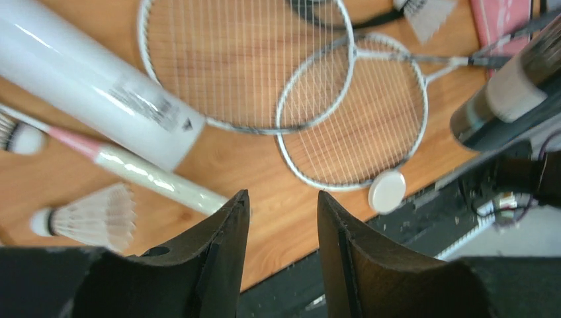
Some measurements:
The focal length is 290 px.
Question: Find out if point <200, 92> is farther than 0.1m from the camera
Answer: yes

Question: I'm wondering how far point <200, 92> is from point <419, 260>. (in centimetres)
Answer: It comes to 29.6cm.

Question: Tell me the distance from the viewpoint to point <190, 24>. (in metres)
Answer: 0.306m.

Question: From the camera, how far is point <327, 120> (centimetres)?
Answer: 37.9cm.

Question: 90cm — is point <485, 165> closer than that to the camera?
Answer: yes

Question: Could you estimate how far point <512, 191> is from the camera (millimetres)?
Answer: Estimated at 484mm.

